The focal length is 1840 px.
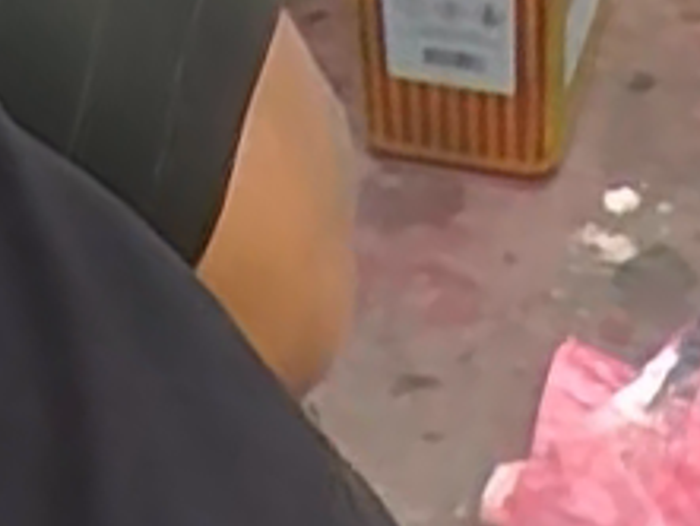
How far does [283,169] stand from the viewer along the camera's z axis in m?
0.31

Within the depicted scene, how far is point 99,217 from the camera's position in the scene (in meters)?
0.24

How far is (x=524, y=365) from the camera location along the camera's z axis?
0.86 meters

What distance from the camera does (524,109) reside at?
0.95m

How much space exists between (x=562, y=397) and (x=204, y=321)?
584 mm

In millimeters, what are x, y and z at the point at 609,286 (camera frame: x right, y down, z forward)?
(128, 12, 903)

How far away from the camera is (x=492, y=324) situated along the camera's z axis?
894mm

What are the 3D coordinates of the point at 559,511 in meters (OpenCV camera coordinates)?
(0.086, 0.102, 0.749)

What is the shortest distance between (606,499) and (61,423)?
21.65 inches

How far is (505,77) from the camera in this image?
3.054ft

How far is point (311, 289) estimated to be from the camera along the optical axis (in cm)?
32.1

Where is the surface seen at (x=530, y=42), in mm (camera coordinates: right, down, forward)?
(93, -113, 943)

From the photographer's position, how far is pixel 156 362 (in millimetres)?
239

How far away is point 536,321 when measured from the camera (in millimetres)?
887
